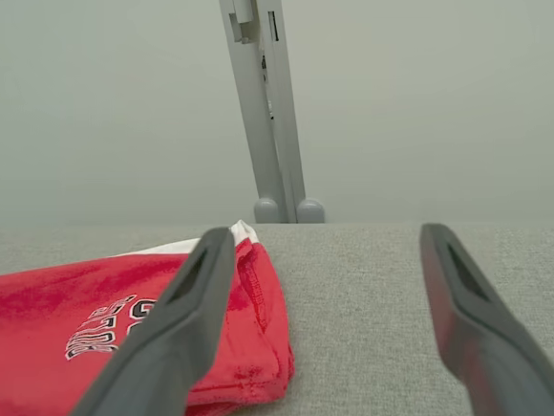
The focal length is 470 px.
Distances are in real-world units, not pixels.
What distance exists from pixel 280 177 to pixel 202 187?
127mm

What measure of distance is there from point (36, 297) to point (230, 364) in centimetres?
13.6

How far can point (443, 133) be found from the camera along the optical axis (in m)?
0.59

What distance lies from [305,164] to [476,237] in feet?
1.16

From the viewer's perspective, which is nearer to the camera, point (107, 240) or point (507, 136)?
point (107, 240)

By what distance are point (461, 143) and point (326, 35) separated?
0.22 meters

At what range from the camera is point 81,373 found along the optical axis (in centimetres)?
22.5

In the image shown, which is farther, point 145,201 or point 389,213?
point 145,201

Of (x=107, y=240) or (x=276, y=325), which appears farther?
(x=107, y=240)

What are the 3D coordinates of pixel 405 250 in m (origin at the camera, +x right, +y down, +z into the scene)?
(0.092, 0.030, 0.329)

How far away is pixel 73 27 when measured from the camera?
2.156ft

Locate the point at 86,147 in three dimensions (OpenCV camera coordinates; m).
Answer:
(-0.291, -0.092, 0.747)

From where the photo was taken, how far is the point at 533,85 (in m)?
0.53

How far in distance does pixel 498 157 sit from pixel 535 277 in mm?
346

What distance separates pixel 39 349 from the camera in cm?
25.3

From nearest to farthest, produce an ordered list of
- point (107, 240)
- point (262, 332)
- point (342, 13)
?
point (262, 332), point (107, 240), point (342, 13)

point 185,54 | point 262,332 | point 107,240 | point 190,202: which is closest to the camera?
point 262,332

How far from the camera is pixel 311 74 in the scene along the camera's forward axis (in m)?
0.60

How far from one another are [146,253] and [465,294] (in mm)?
266

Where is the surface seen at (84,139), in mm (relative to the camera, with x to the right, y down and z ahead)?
(-291, -105, 740)

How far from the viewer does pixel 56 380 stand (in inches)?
8.63

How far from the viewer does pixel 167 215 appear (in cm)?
77.0

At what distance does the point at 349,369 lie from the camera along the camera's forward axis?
0.773 feet
